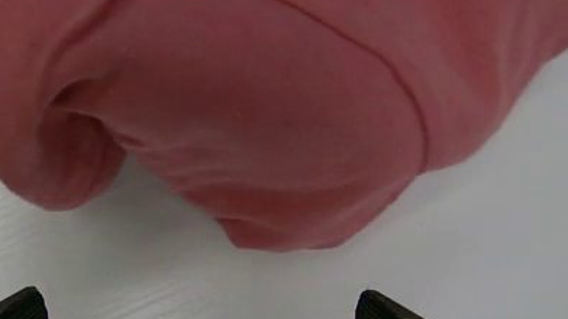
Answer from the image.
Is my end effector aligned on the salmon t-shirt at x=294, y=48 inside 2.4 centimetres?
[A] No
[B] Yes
[A] No
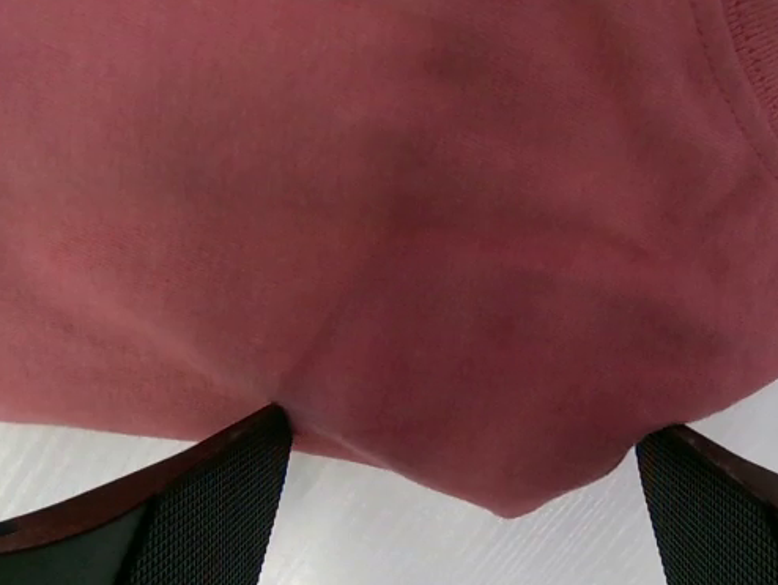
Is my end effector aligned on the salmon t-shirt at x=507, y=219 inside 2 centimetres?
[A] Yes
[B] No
[B] No
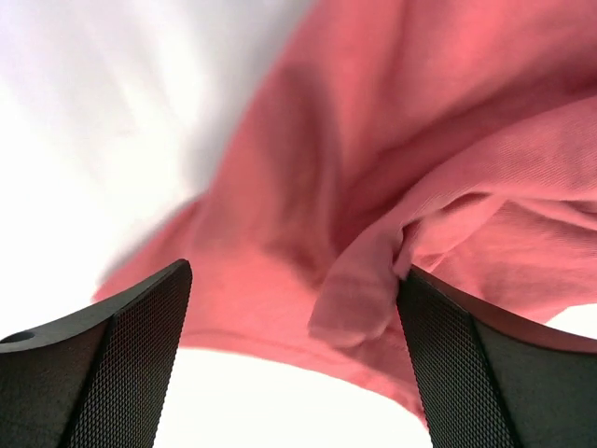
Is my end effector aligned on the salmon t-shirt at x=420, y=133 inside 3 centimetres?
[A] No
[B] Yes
[A] No
